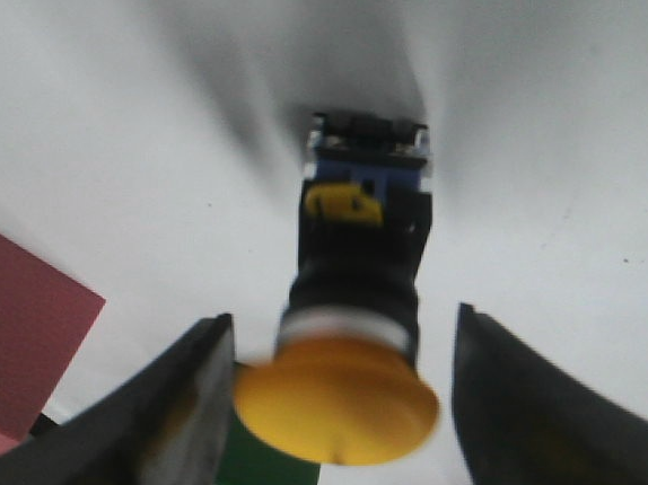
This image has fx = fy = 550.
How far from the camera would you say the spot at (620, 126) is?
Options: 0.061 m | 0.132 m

0.132 m

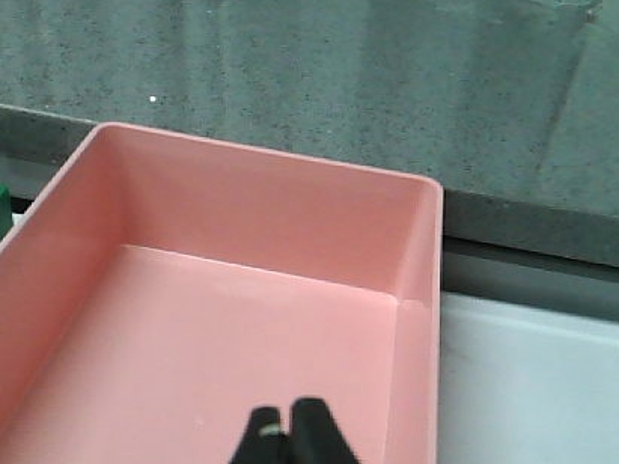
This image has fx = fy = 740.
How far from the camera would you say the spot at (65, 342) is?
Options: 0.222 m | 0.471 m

0.471 m

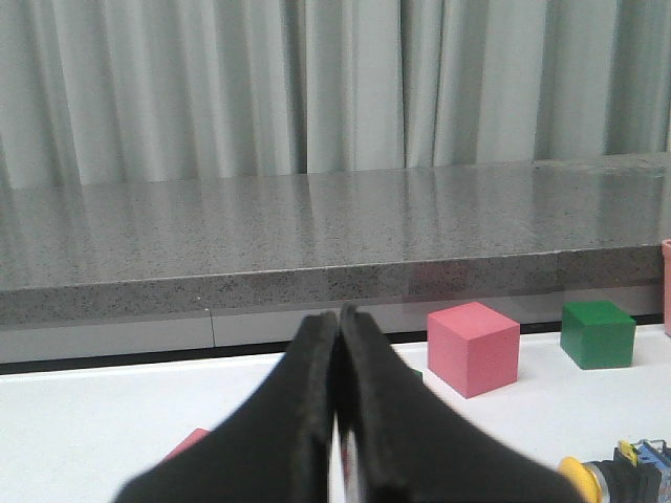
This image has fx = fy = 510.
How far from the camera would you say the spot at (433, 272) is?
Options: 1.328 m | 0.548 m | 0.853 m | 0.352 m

0.548 m

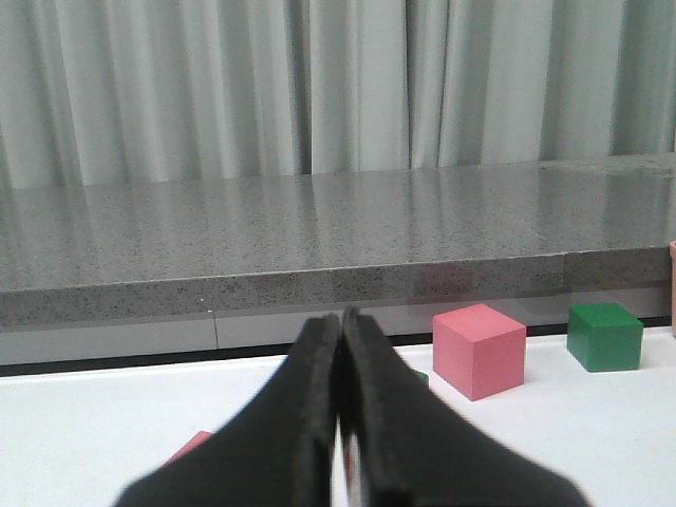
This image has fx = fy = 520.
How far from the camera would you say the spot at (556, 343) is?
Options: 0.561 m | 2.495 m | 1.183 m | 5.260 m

0.561 m

